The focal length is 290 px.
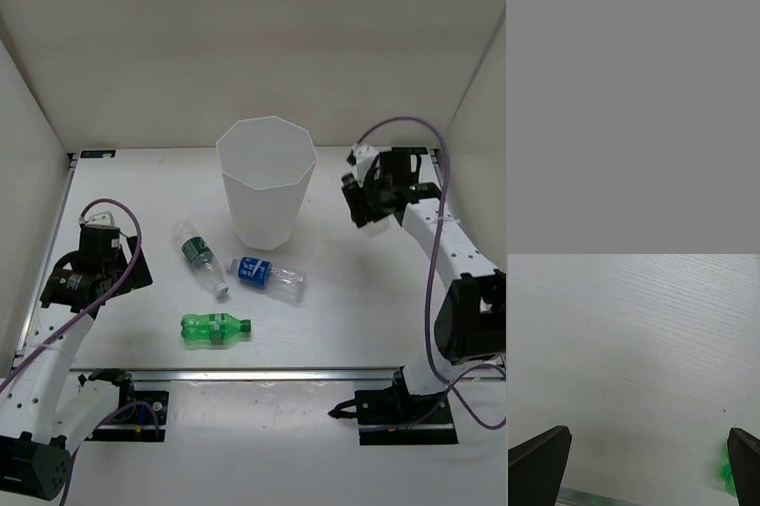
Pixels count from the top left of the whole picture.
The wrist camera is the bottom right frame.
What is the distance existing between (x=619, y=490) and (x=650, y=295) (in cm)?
21.1

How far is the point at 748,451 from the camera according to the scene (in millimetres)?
110

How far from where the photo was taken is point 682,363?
30.1 cm

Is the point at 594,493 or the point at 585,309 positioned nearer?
the point at 585,309

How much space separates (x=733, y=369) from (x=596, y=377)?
14.3cm

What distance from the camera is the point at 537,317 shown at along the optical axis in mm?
298

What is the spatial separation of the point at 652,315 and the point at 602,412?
11.2 centimetres

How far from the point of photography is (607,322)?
297 mm

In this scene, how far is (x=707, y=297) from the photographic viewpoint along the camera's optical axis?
0.293 metres

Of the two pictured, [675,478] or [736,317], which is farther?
[675,478]

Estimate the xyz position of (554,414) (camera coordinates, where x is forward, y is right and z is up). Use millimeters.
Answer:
(309, -82, -36)

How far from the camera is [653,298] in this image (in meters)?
0.294

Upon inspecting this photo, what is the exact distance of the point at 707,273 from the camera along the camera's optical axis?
0.952ft

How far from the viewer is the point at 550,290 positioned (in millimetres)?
294

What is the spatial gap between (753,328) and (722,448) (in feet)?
0.438

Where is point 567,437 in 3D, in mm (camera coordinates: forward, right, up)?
(153, -35, -30)

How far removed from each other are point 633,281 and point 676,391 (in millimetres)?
119

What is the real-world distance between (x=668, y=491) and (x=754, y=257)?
0.264m

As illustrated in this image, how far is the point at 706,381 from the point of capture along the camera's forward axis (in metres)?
0.303

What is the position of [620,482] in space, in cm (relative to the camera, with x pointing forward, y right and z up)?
(31.7, -1.5, -11.4)
